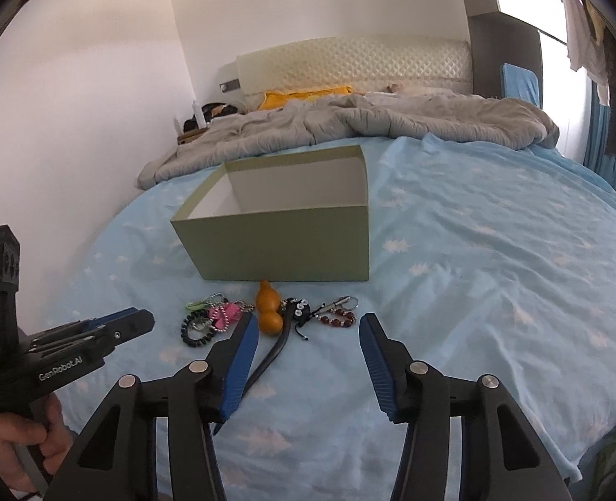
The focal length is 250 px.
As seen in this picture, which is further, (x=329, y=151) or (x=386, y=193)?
(x=386, y=193)

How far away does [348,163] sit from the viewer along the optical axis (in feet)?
1.211

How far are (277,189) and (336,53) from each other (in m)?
1.531

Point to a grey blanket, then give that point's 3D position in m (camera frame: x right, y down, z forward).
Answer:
(349, 123), at (0.126, -0.382, 0.684)

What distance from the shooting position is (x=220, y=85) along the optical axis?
63.14 inches

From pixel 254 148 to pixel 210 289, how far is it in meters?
0.538

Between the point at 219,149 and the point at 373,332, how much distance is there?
2.593 feet

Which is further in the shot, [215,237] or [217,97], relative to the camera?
[217,97]

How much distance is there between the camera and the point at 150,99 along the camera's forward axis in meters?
1.184

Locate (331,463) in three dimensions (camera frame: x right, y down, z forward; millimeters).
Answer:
(19, 165, 143)

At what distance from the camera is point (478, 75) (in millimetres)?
1168

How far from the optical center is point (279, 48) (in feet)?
4.365

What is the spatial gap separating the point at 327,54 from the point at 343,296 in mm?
1730

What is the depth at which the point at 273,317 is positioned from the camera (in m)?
0.246

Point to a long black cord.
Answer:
(273, 349)

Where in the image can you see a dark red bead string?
(336, 322)

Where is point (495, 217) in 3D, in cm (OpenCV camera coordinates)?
(31.8, -5.6, 33.8)

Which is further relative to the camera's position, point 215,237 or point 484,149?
point 484,149

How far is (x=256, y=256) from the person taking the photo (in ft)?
0.956

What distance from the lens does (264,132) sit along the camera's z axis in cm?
72.7
